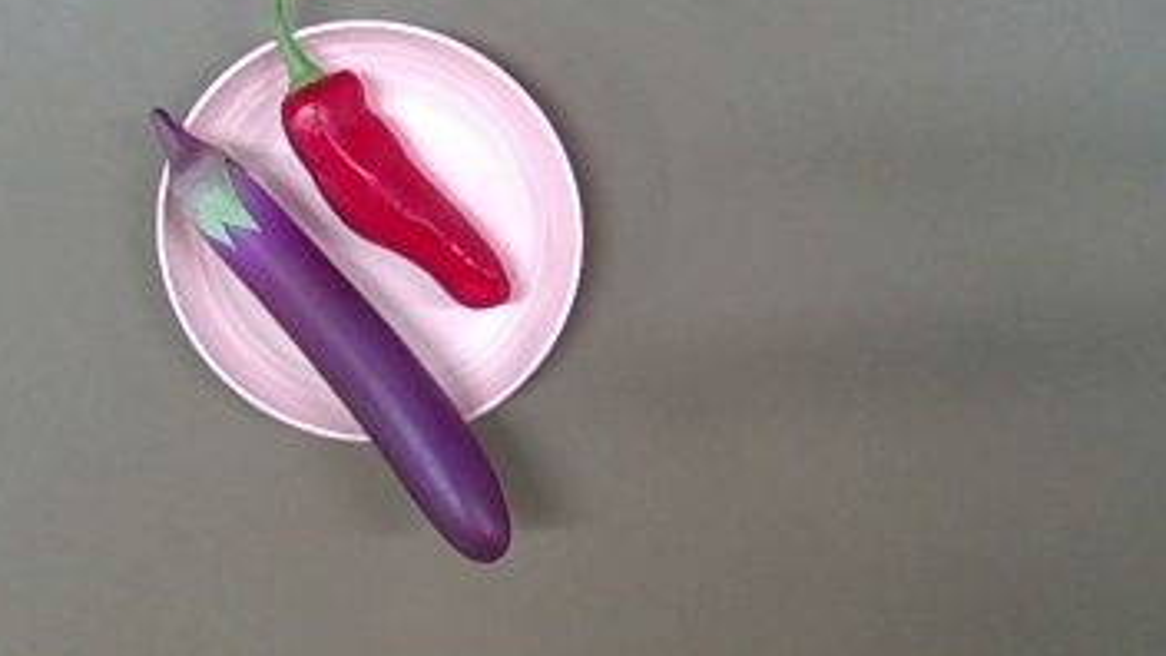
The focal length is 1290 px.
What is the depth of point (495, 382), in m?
0.616
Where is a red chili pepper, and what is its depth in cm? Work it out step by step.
Pixel: (379, 193)
Endpoints: (275, 39), (469, 307)
Size in pixels = sqrt((469 - 275)**2 + (307 - 39)**2) = 331 px
True size ~ 14.9 cm
Distance = focal length * true size / size in pixels = 1290 * 14.9 / 331 = 58.1 cm
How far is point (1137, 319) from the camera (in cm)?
61.9
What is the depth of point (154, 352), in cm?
64.0
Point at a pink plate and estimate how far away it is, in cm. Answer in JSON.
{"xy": [455, 104], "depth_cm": 59.5}
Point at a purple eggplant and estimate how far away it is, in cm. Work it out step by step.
Pixel: (359, 352)
Endpoints: (159, 110), (508, 544)
Size in pixels = sqrt((508 - 159)**2 + (544 - 110)**2) = 557 px
True size ~ 25.0 cm
Distance = focal length * true size / size in pixels = 1290 * 25.0 / 557 = 57.9 cm
